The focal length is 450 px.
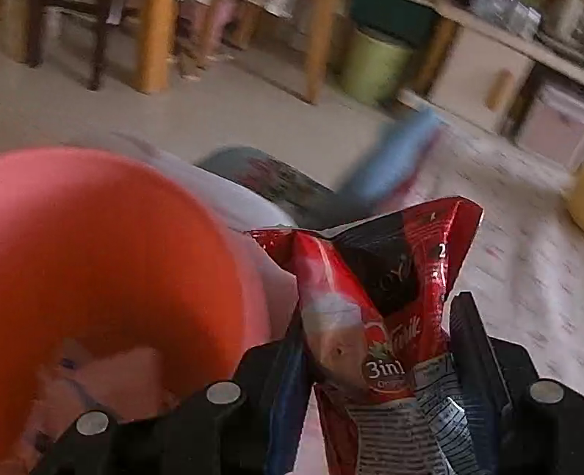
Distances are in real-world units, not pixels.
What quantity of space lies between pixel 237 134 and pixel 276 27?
0.75 meters

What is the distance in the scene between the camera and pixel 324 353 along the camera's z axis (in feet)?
0.35

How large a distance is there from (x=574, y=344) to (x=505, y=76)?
3.926 ft

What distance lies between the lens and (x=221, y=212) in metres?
0.30

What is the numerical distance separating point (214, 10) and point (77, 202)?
138.6 centimetres

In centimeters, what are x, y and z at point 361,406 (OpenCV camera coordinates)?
(1.5, 4.1, 10.4)

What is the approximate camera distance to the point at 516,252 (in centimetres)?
35.0

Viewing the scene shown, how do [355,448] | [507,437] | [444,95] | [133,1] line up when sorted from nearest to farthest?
[507,437] < [355,448] < [133,1] < [444,95]

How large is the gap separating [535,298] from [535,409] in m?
0.28

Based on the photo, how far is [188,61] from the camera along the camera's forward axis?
1478 millimetres

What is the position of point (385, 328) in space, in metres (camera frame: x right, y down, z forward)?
(0.023, 0.024, 0.113)

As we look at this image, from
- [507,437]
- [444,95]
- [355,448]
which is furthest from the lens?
[444,95]

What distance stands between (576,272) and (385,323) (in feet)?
1.06

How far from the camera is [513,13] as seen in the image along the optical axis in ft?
3.62

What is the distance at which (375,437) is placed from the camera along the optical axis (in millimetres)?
100

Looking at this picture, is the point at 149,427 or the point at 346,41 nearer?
the point at 149,427

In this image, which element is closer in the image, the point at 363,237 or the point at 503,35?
the point at 363,237

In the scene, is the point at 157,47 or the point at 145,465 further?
the point at 157,47

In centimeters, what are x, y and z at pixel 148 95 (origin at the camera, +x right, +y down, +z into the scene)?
(-45.5, -41.8, 129.1)

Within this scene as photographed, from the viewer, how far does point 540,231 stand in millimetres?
382

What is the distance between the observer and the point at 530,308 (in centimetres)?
30.2

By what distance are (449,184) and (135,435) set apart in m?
0.38

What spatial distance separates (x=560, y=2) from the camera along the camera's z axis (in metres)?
1.10
